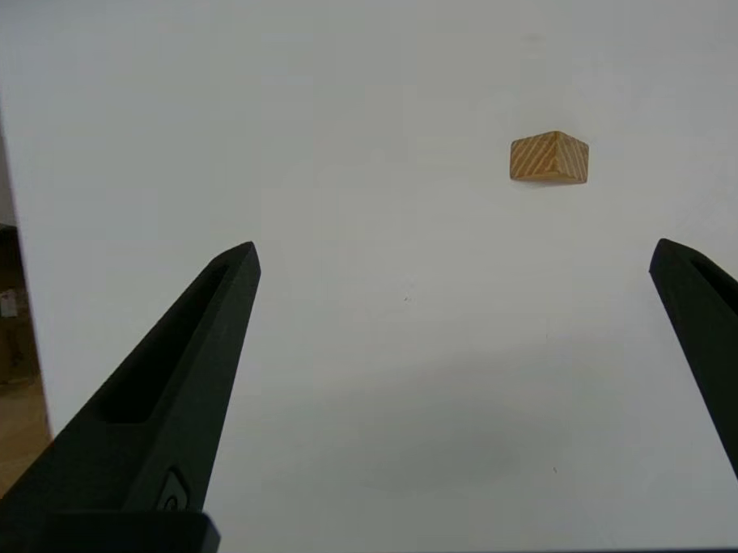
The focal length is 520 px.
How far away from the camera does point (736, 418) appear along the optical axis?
86mm

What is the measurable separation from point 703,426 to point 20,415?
4.495 feet

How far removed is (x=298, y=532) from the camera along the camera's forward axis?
33.4cm

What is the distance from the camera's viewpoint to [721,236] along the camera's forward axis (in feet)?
0.98

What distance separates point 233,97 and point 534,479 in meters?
0.32

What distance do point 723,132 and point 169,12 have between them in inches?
14.98

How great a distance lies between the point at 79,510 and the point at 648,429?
31.7 cm

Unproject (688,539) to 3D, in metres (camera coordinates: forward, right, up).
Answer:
(0.290, 0.190, -0.158)

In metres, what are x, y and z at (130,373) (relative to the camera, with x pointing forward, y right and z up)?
(0.087, -0.038, -0.015)

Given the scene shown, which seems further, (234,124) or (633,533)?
(234,124)

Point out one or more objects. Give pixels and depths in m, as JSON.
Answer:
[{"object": "triangle block", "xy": [549, 157], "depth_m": 0.303}]

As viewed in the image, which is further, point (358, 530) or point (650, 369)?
point (358, 530)

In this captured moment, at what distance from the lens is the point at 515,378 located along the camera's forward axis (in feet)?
1.04

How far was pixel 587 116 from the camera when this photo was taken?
1.052ft

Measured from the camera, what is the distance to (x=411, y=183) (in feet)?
1.11

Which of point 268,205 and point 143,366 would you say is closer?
point 143,366

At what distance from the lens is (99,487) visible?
0.225 feet

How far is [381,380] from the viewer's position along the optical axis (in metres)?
0.33
